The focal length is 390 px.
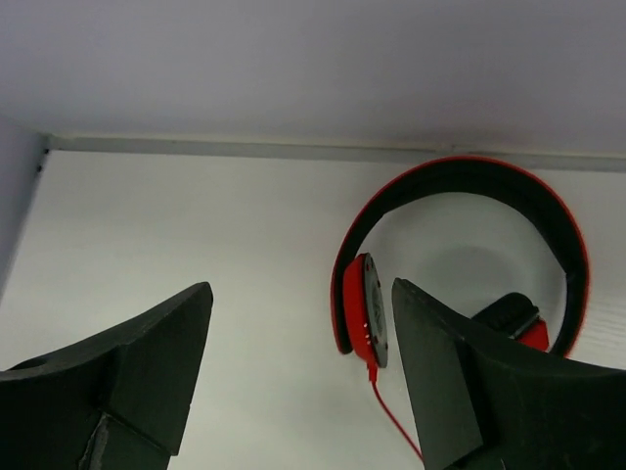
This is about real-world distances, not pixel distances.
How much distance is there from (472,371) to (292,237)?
32.4cm

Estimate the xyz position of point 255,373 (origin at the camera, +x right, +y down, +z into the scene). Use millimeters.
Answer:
(-57, 131, 372)

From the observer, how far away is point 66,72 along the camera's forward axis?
384mm

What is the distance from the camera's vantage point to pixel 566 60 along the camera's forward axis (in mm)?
224

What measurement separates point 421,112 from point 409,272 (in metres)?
0.136

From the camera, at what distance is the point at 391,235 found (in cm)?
35.4

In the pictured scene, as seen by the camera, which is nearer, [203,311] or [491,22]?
[203,311]

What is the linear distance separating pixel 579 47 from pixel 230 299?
0.347 meters

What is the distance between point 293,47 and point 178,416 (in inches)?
9.65

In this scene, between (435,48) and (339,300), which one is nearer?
(435,48)

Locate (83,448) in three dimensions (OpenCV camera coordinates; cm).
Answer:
(-4.1, 3.8, 6.8)

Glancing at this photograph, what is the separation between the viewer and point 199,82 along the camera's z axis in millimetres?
346

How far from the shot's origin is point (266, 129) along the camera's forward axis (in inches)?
16.17

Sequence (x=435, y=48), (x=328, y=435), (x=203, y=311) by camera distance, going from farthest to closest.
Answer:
(x=328, y=435), (x=435, y=48), (x=203, y=311)

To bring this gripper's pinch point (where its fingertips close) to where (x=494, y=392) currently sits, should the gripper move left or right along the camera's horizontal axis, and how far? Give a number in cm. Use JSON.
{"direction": "right", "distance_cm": 3.6}

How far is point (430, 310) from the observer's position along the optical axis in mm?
106

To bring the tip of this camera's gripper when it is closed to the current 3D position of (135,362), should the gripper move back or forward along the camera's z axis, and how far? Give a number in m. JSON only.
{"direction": "back", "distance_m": 0.063}

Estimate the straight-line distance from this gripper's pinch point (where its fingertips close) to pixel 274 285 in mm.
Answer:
243

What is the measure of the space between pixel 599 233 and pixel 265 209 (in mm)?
298

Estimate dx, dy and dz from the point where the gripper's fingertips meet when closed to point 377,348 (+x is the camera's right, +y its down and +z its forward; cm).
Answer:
(5.1, 6.2, 13.7)

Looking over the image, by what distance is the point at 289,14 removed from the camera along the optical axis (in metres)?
0.240

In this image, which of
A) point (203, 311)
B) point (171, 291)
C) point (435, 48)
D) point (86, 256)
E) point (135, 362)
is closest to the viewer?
point (135, 362)

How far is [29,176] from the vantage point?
1.958 feet

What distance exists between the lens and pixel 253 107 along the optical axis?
0.368 m

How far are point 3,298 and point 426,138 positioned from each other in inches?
23.91

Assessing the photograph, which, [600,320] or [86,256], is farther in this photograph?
[86,256]

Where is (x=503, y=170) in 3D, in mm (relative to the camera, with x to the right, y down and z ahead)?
(146, -52, 298)
